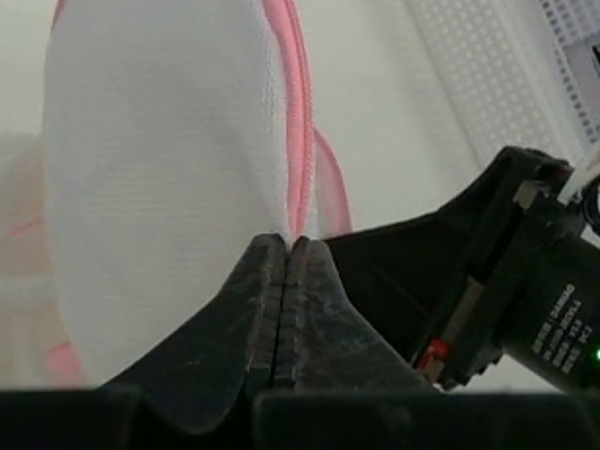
[request] From where this photo was taken, how far away is the spot at pixel <478, 197>? Round it. Reply in plain English.
[reply] The spot at pixel <478, 197> appears at a camera distance of 0.30 meters.
[request] does the camera sit more than 1.1 meters from the spot at pixel <363, 92>
[reply] No.
[request] Measure the spot at pixel <363, 92> to the spot at pixel <517, 260>, straight line. Round it. Reply in plain English.
[reply] A string stretched from the spot at pixel <363, 92> to the spot at pixel <517, 260> would measure 0.37 meters.
[request] So how far away from us is the spot at pixel <37, 275> in this picture? Round it. Reply in plain English.
[reply] The distance from the camera to the spot at pixel <37, 275> is 0.39 meters.
[request] which of the spot at pixel <517, 260> and the spot at pixel <287, 156> does the camera see from farther away
Reply in plain English.
[reply] Of the spot at pixel <517, 260> and the spot at pixel <287, 156>, the one with the larger depth is the spot at pixel <517, 260>.
[request] Which is the more faraway one, the spot at pixel <349, 373> or the spot at pixel <133, 12>? Reply in plain English.
[reply] Ranking the spot at pixel <349, 373> and the spot at pixel <133, 12> by depth, the farther comes out as the spot at pixel <133, 12>.
[request] Length of the straight line joining the spot at pixel <37, 275> and the spot at pixel <478, 197>? Round it. Reply in plain English.
[reply] The distance separating the spot at pixel <37, 275> and the spot at pixel <478, 197> is roughly 0.23 meters.
